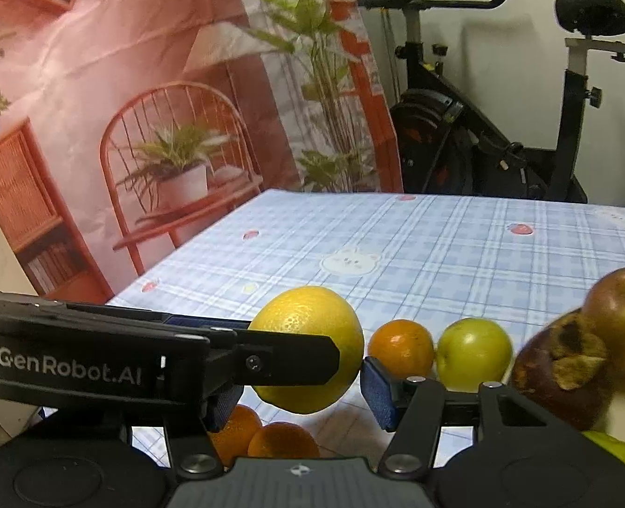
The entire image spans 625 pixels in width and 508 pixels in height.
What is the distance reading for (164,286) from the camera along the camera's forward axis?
42.3 centimetres

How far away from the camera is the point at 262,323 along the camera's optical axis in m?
0.135

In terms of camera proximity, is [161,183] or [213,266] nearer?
[213,266]

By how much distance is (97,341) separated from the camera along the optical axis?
0.059 metres

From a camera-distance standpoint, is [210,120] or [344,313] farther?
[210,120]

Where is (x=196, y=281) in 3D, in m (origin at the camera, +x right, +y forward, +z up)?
(-0.139, 0.406, -0.032)

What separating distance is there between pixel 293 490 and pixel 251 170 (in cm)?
97.0

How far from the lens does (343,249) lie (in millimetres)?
377

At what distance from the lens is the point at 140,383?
6.2cm

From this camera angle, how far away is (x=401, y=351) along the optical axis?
183 millimetres

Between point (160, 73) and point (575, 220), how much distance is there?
914mm

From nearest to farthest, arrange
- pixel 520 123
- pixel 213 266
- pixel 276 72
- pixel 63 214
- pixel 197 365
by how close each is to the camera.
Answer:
pixel 197 365 < pixel 213 266 < pixel 63 214 < pixel 276 72 < pixel 520 123

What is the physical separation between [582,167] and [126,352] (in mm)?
1268

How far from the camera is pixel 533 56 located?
855mm

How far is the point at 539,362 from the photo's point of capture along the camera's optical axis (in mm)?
127

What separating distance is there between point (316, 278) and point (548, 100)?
3.651 feet

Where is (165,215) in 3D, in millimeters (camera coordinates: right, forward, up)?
(-392, 879, 109)

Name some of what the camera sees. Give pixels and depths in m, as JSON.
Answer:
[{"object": "green fruit", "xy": [472, 355], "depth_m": 0.162}, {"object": "printed backdrop", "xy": [116, 109], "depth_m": 0.728}, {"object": "large yellow citrus fruit", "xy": [309, 311], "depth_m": 0.136}, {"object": "orange", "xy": [401, 348], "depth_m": 0.184}]
